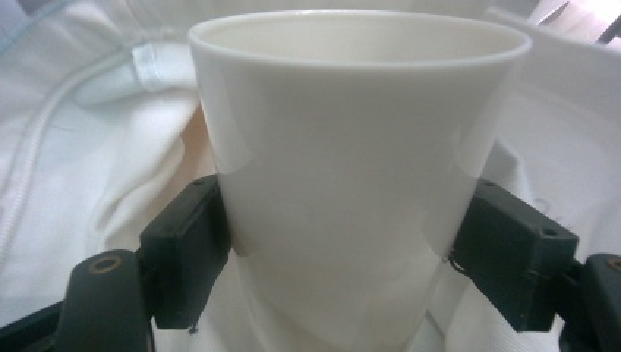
<question>Please report the distance between the lens and pixel 142,166. In centimetres, please. Roughly is fine.</question>
<answer>13</answer>
<question>I want the one farther from the camera, pixel 614,239 or the upright white paper cup at 352,167.</question>
<answer>pixel 614,239</answer>
<question>i need the depth for pixel 293,217
In centimetres, please. Roughly is fine.</question>
<answer>6</answer>
<question>How distant is pixel 605,235 from the upright white paper cup at 352,167, in centimetres? Roughly is fine.</question>
<answer>14</answer>
